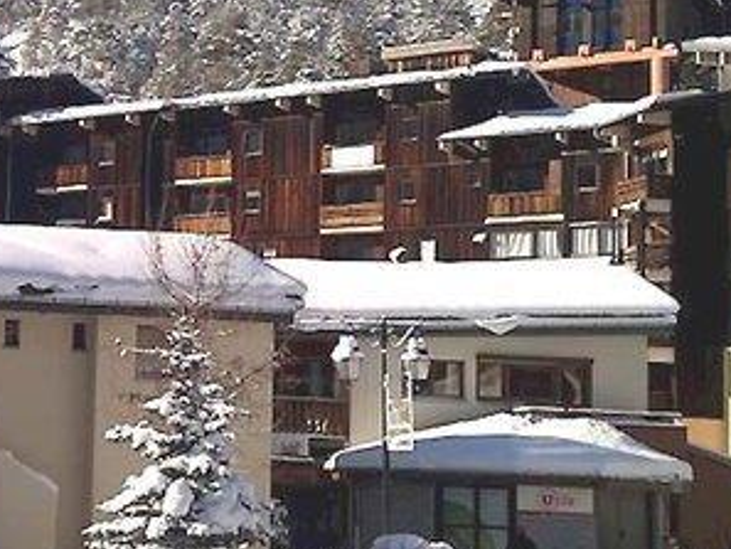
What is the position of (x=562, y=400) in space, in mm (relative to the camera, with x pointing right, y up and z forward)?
(4738, -3040, 40683)

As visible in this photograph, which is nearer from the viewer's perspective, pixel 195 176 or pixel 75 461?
pixel 75 461

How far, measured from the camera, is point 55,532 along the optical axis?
27.9 metres

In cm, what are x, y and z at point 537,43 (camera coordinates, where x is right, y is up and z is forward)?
(719, 972, 7020)

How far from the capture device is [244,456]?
29.9m

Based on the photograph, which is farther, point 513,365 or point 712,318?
point 712,318

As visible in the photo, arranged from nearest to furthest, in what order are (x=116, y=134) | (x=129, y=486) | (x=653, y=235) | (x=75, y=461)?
(x=129, y=486) → (x=75, y=461) → (x=653, y=235) → (x=116, y=134)

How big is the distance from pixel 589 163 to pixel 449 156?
5491 millimetres

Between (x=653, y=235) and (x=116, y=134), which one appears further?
(x=116, y=134)

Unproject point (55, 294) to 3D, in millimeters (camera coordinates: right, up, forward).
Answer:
(-5244, -337, 27580)

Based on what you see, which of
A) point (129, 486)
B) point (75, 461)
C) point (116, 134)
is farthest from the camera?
point (116, 134)

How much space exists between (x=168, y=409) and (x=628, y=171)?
3702 centimetres

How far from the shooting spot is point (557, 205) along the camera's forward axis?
193 ft

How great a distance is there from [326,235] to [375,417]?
25066 mm

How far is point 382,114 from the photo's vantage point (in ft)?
209

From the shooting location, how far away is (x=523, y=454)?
3491 cm

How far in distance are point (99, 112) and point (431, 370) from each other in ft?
100

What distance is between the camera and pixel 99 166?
67.4 meters

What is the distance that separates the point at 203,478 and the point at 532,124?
38.2 metres

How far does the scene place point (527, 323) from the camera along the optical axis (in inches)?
1570

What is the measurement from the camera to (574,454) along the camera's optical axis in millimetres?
34896

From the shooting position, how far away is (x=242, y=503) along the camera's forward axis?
22858 mm

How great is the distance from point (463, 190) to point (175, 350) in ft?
126
